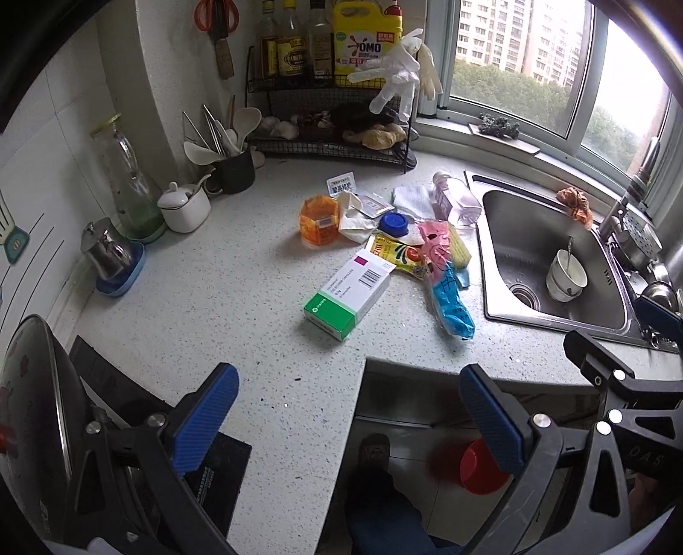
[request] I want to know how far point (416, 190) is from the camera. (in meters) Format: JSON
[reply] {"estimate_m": 0.462}
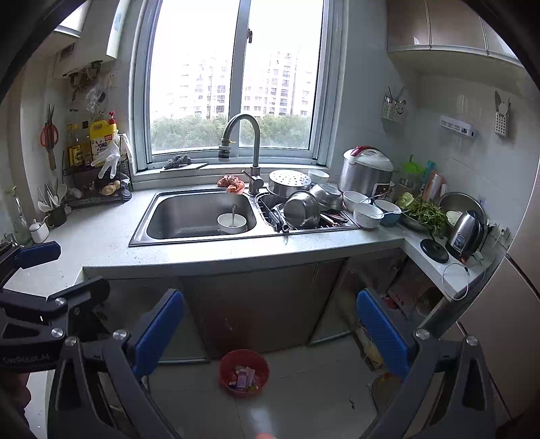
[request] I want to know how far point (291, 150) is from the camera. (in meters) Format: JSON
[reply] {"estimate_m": 1.116}
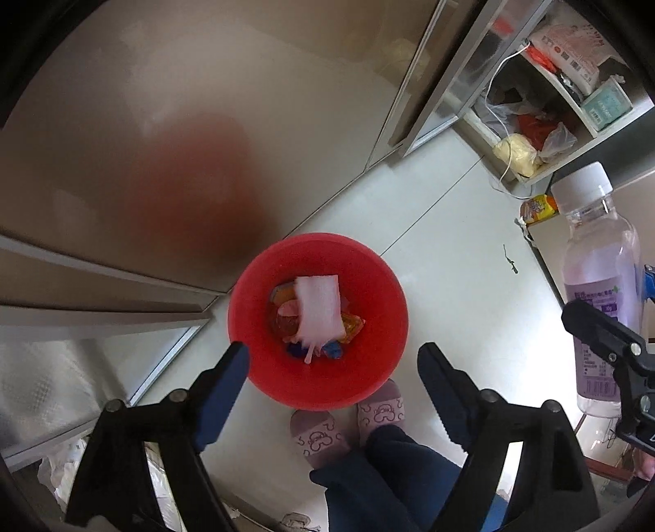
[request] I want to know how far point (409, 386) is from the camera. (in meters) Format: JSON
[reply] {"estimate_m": 0.497}
